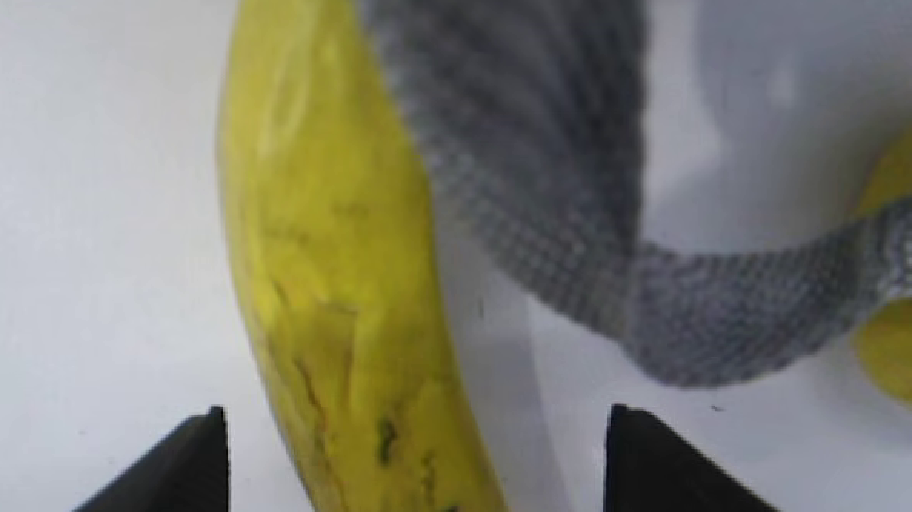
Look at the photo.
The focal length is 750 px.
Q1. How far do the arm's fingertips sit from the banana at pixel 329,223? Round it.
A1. 4 cm

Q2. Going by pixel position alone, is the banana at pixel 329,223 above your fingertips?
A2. yes

